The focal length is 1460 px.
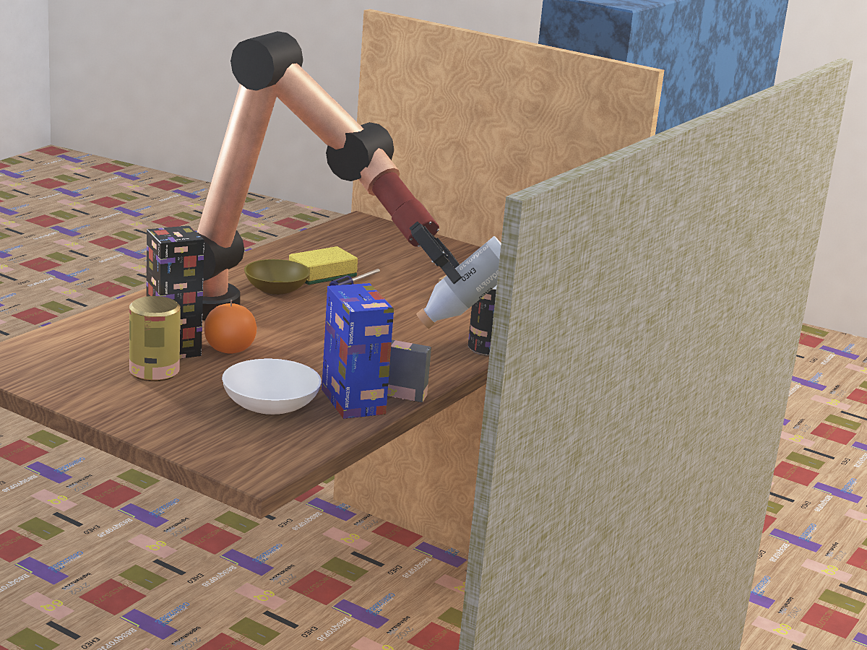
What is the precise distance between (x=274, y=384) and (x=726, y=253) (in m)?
0.688

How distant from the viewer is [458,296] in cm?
218.0

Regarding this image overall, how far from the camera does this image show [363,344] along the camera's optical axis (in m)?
2.069

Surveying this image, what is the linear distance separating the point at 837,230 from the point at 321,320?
7.816 ft

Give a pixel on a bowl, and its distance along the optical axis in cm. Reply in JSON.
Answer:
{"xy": [277, 275], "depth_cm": 258.3}

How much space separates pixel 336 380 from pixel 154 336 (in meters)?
0.274

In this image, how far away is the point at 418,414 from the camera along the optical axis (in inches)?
85.17

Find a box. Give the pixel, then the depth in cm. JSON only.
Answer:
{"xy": [357, 349], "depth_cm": 206.9}

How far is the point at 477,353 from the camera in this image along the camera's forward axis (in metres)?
2.358

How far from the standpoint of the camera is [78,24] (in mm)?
5353

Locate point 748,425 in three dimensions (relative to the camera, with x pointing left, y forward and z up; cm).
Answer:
(-52.5, 243.9, -16.8)

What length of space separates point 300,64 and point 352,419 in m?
0.567

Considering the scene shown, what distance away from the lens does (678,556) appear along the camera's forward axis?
7.572 feet

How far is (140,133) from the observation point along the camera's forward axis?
5.384 meters

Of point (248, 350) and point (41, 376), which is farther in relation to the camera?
point (248, 350)

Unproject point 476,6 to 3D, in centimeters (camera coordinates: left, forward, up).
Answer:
(-13.6, 464.0, 100.9)

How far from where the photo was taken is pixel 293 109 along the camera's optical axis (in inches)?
88.96

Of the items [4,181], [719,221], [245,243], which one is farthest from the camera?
[4,181]

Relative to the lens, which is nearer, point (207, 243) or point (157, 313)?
point (157, 313)
